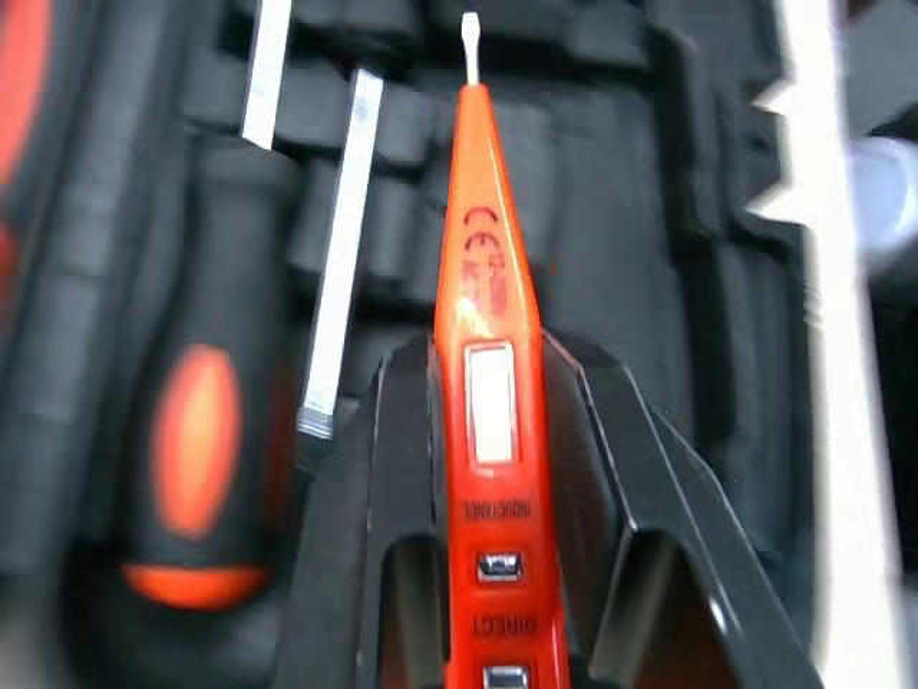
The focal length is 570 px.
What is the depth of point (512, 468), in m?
0.083
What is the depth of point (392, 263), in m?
0.128
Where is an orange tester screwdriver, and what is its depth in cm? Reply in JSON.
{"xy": [508, 645], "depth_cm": 7.9}
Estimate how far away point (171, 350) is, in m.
0.111
